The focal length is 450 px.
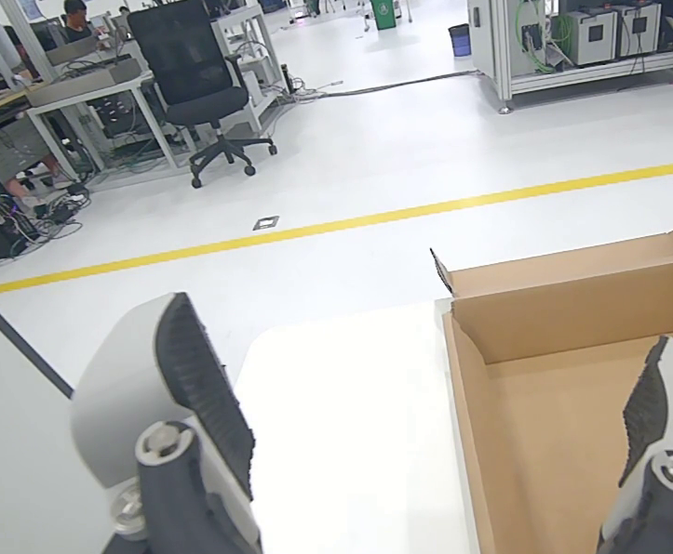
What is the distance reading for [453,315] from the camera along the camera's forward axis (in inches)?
14.85

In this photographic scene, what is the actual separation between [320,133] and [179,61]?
98.6 cm

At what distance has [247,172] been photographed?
312.0 centimetres

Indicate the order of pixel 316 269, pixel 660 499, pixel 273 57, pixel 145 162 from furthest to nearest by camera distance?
pixel 273 57, pixel 145 162, pixel 316 269, pixel 660 499

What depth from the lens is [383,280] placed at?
1.78 metres

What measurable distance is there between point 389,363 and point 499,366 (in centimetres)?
10.7

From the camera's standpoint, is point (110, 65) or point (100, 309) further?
point (110, 65)

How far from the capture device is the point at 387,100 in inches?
143.73

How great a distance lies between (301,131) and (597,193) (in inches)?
92.48

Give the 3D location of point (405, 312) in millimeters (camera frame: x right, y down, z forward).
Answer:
(75, 39, 481)

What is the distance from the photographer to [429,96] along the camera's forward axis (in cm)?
350.3

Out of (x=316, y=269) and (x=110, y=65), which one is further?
(x=110, y=65)

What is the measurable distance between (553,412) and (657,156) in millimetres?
2252

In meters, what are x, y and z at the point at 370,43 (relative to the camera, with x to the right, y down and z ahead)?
(0.400, -2.773, 5.476)

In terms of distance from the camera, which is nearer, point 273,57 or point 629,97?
point 629,97

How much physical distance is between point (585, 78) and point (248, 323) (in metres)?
2.55

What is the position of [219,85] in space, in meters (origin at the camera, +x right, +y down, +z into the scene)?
(-0.762, -1.258, 3.200)

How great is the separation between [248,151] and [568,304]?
342.0 centimetres

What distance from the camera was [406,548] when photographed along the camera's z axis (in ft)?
0.93

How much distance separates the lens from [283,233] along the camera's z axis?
2324 millimetres

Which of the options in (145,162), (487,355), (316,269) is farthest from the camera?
(145,162)

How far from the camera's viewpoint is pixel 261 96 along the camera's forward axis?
12.683 ft

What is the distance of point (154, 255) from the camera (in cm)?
251.3
